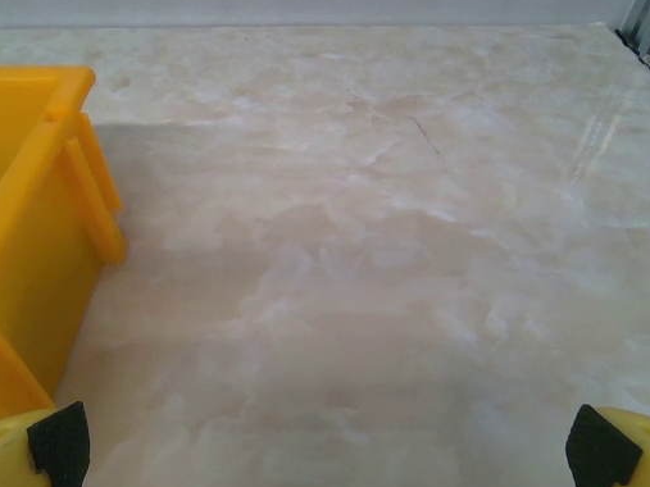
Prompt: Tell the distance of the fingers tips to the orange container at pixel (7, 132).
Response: 186 mm

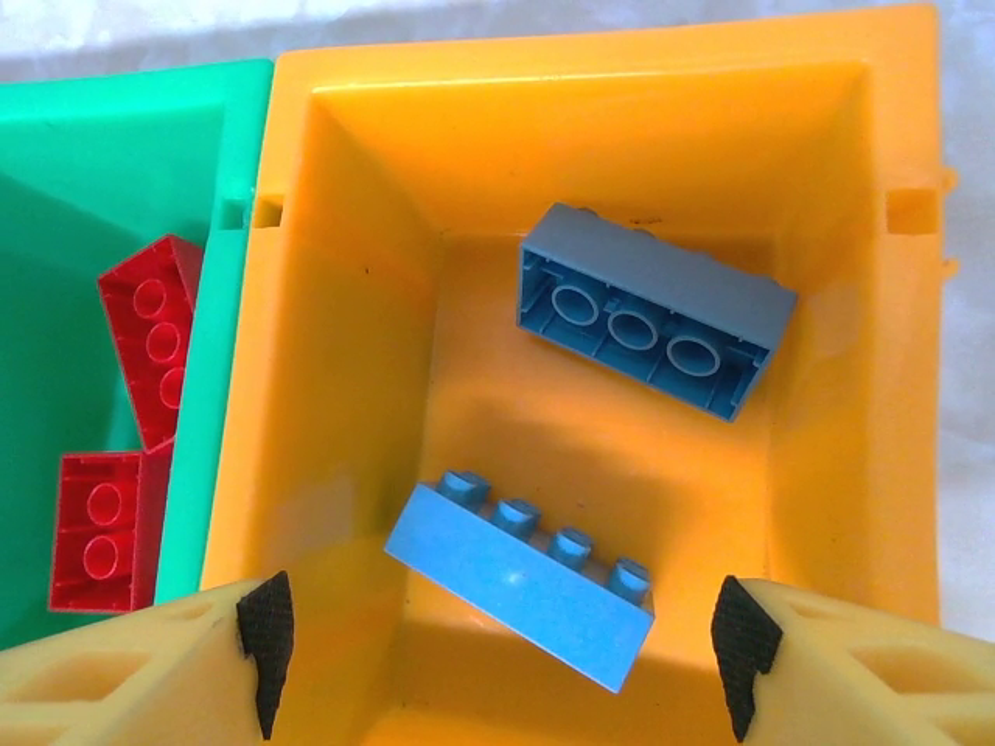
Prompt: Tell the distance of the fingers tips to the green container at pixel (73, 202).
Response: 198 mm

